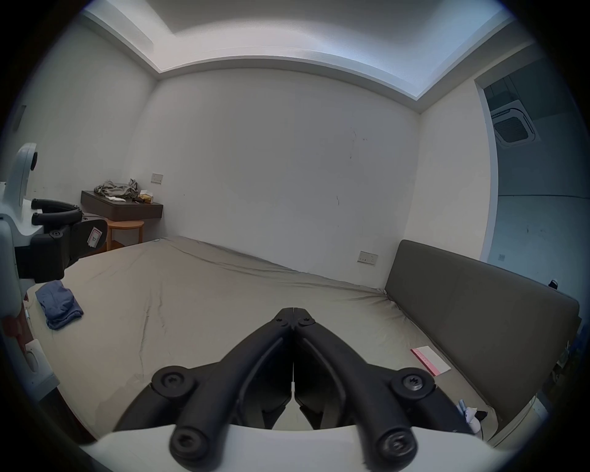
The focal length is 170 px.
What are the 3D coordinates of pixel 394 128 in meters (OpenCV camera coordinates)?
(0.942, -1.016, 1.273)

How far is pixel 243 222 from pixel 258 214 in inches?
5.84

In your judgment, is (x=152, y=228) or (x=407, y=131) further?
(x=152, y=228)

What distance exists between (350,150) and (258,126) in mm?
824

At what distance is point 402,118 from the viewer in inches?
49.24

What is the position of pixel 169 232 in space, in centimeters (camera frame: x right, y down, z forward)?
(-126.0, -4.1, 145.4)

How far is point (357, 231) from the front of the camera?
140.5 cm

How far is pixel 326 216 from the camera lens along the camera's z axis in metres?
1.398

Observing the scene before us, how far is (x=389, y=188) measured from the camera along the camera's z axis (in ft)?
4.428

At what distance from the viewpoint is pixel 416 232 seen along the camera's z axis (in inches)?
47.73

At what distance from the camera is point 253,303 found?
791 millimetres

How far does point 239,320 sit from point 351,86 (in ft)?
6.694

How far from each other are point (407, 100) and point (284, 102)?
121.7 centimetres

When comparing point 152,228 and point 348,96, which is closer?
point 348,96

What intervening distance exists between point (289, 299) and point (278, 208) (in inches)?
29.57

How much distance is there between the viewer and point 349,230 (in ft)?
4.613

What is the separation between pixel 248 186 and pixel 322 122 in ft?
2.787

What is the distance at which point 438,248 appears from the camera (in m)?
0.887

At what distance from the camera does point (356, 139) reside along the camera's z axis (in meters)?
1.306

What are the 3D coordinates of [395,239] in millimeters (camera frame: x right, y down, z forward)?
(904, 26, 1400)

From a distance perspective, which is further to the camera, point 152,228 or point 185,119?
point 152,228
